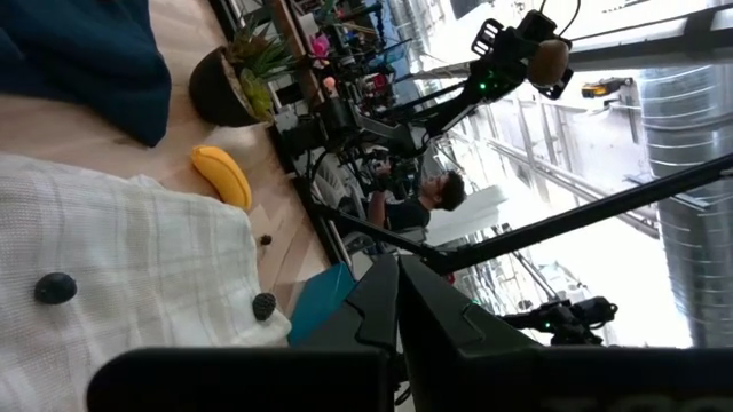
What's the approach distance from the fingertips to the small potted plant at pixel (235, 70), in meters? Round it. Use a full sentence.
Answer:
Counting only the direction the gripper points, the small potted plant at pixel (235, 70) is ahead of the jaw tips by 0.40 meters.
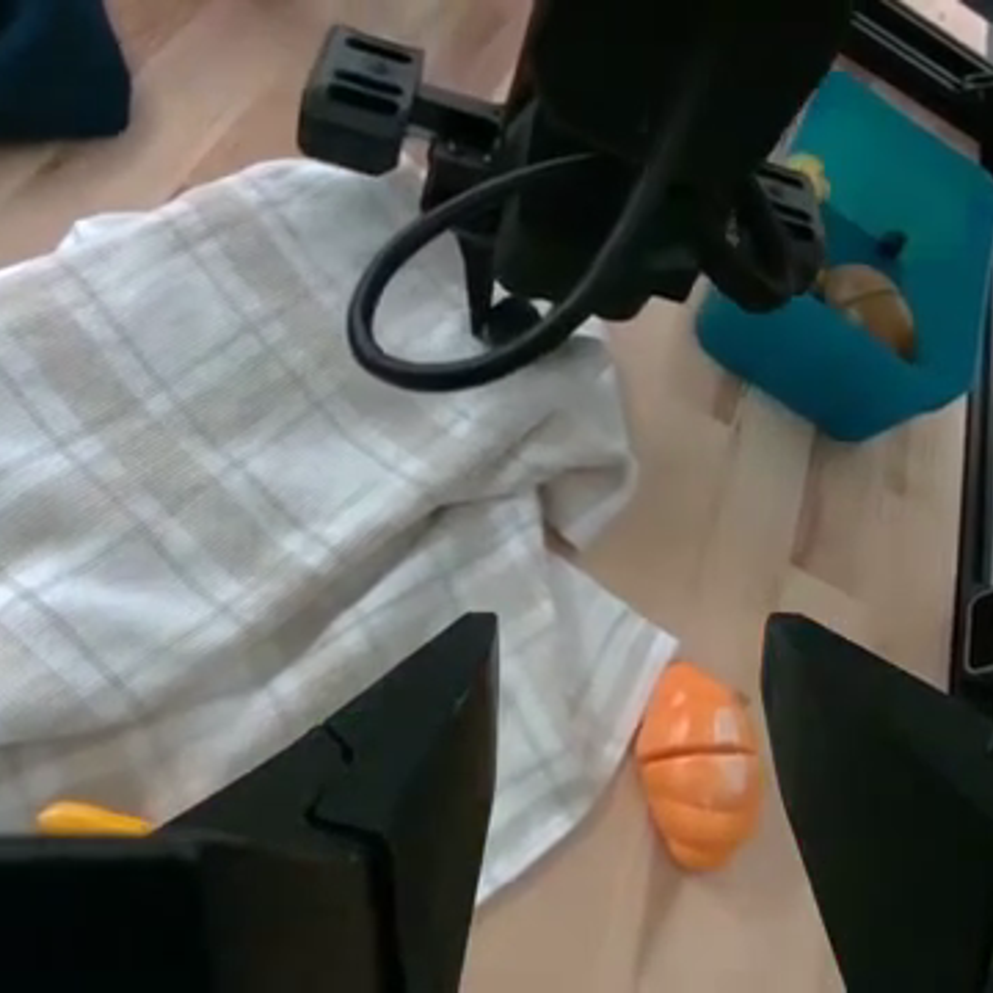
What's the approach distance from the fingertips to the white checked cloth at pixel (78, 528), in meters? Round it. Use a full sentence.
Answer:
Counting only the direction the gripper points, the white checked cloth at pixel (78, 528) is ahead of the jaw tips by 0.16 meters.
